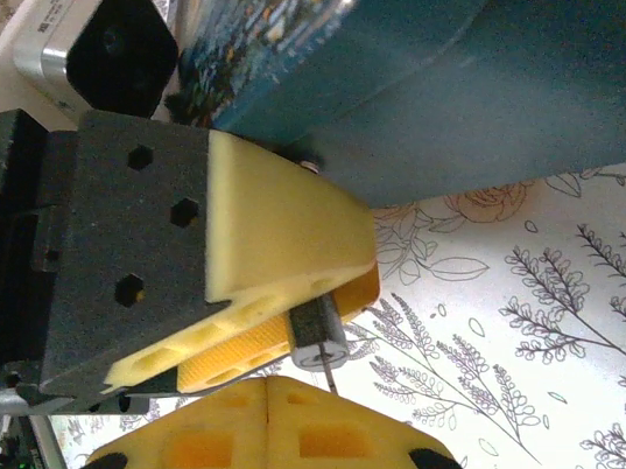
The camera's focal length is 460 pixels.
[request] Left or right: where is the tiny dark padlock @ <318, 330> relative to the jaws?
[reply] right
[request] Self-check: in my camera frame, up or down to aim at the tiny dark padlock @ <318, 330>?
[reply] up
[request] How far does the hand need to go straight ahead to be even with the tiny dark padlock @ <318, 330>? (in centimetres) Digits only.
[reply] 0.8
